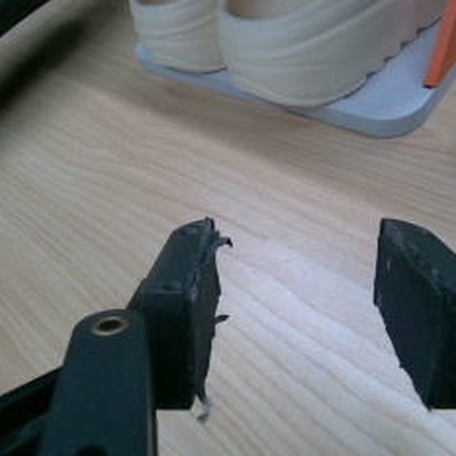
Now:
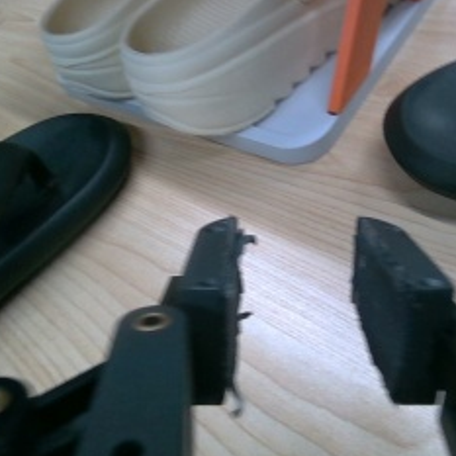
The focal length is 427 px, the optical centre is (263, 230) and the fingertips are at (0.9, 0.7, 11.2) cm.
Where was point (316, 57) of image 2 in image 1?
[409, 32]
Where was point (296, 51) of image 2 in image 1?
[393, 24]
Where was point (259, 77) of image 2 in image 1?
[356, 47]
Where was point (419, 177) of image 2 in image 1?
out of view
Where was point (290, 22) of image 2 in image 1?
out of view
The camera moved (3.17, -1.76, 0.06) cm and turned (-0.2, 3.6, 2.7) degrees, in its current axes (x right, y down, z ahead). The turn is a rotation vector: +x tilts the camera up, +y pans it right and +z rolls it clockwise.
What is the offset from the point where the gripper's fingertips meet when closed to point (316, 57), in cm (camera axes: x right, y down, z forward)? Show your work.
In image 1: (409, 32)
Lens distortion: small
Corrected for the turn = (409, 32) rotated by (0.2, -3.6, -2.7) degrees = (371, 28)
Shift in x = 371 - 316 = 55 px
Pixels from centre = 371 - 263 = 108 px
Depth = (focal length · move right - pixels from centre · move ahead) / shift = (427 · 3.17 - 108 · 0.06) / 55 = (1353.59 - 6.48) / 55 = 1347.11 / 55 = 24.5 cm
Right of the camera = (x - centre x) · depth / focal length = (316 - 263) · 24.5 / 427 = 3.0 cm
Down from the camera = (y - centre y) · depth / focal length = (57 - 230) · 24.5 / 427 = -9.9 cm
Offset = (right, down, depth) - fingertips = (3.0, -9.9, 24.5) - (0.9, 0.7, 11.2) = (2.1, -10.6, 13.3) cm
Would closing now pinch that exact spot? no
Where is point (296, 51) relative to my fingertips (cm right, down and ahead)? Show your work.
In image 1: (393, 24)
Lens distortion: small
Corrected for the turn = (393, 24) rotated by (0.2, -3.6, -2.7) degrees = (355, 20)
Shift in x = 355 - 296 = 59 px
Pixels from centre = 355 - 263 = 92 px
Depth = (focal length · move right - pixels from centre · move ahead) / shift = (427 · 3.17 - 92 · 0.06) / 59 = (1353.59 - 5.52) / 59 = 1348.07 / 59 = 22.8 cm
Right of the camera = (x - centre x) · depth / focal length = (296 - 263) · 22.8 / 427 = 1.8 cm
Down from the camera = (y - centre y) · depth / focal length = (51 - 230) · 22.8 / 427 = -9.6 cm
Offset = (right, down, depth) - fingertips = (1.8, -9.6, 22.8) - (0.9, 0.7, 11.2) = (0.9, -10.3, 11.6) cm
Would closing now pinch that exact spot? no
